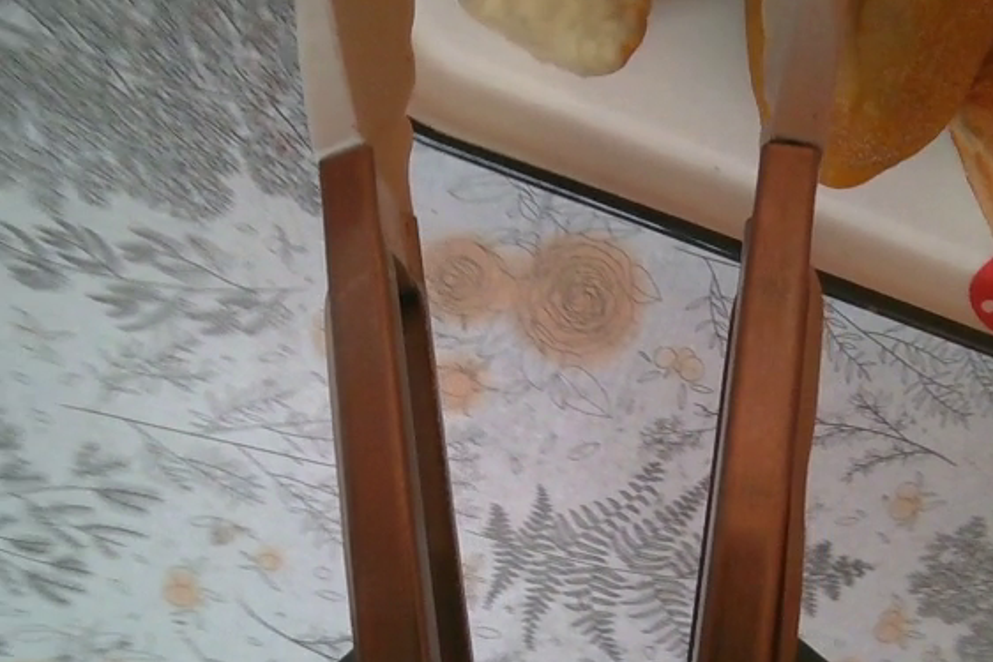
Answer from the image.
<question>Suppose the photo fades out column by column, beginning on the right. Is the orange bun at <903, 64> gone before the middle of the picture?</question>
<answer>yes</answer>
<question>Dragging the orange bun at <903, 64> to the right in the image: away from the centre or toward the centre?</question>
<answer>away from the centre</answer>
